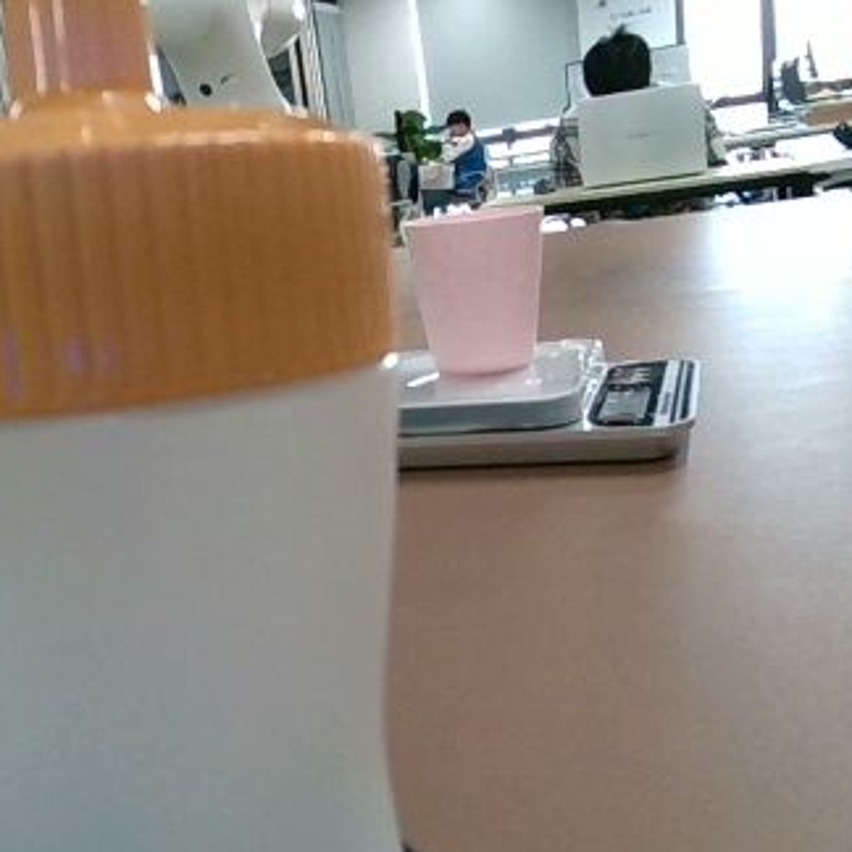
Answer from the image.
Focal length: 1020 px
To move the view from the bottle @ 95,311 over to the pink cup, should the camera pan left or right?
Right.
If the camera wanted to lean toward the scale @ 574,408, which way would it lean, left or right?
Right.
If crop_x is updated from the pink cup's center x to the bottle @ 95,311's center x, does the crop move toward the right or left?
Left.
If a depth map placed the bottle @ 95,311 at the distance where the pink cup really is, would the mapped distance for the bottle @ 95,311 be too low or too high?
Too high.
